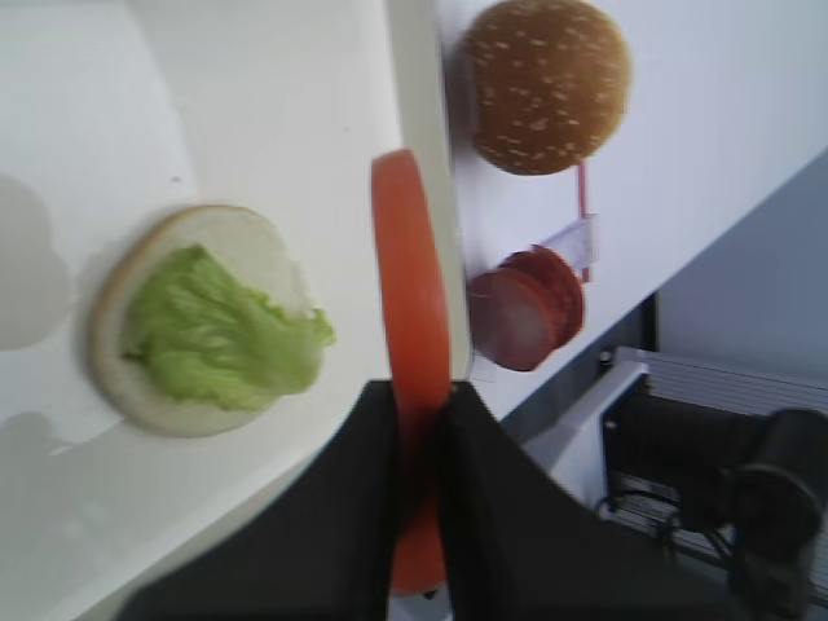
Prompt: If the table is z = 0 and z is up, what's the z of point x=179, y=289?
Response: 0.031 m

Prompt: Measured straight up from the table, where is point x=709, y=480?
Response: 0.106 m

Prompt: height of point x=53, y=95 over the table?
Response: 0.000 m

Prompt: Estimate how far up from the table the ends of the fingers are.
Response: 0.160 m

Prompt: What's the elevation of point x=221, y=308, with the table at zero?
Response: 0.035 m

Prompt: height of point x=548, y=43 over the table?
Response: 0.068 m

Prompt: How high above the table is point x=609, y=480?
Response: 0.030 m

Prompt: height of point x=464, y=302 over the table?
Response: 0.026 m

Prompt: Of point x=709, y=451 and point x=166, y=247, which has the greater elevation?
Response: point x=709, y=451

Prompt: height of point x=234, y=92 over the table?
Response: 0.000 m

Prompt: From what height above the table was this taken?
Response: 0.236 m

